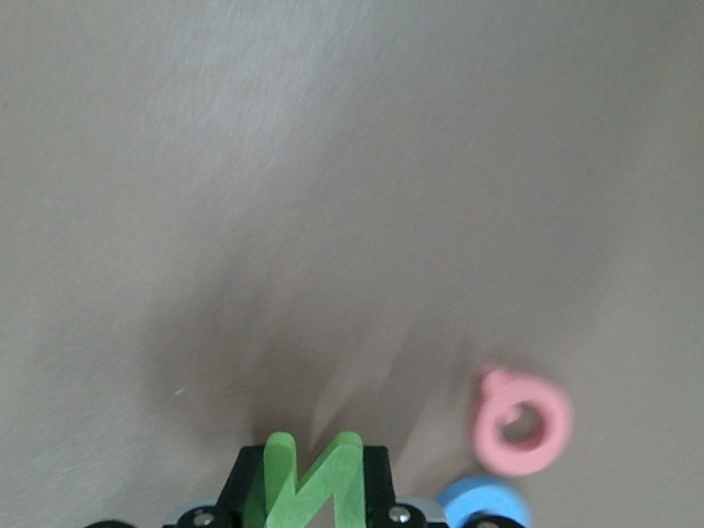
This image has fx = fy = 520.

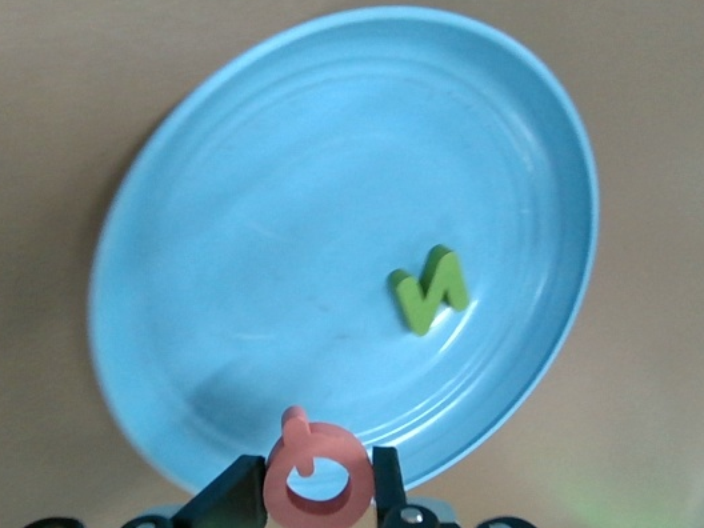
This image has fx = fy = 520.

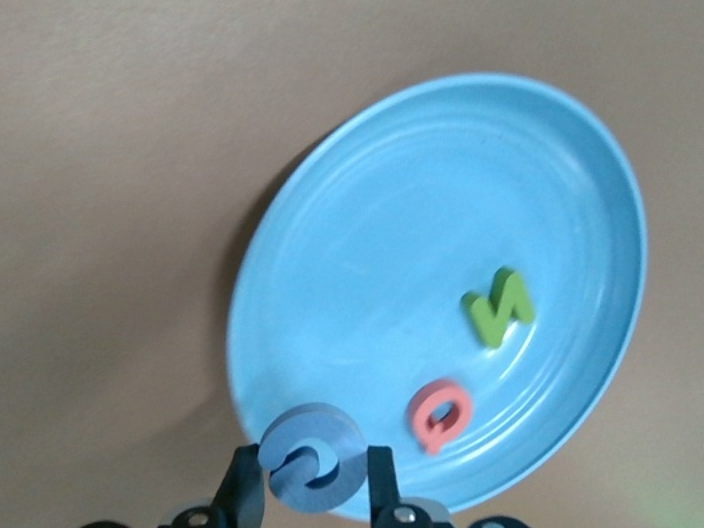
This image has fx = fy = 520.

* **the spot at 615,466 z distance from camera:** 0.320 m
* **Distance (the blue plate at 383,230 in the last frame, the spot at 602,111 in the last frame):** 0.120 m
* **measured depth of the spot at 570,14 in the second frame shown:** 0.201 m
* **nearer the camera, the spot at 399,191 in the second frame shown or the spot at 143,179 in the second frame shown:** The spot at 143,179 in the second frame shown
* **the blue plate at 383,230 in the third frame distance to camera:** 0.214 m
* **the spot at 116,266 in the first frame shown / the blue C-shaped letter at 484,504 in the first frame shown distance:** 0.141 m
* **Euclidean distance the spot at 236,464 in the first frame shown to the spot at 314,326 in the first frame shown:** 0.047 m
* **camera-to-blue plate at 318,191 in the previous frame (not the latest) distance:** 0.184 m
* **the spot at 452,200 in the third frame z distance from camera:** 0.221 m
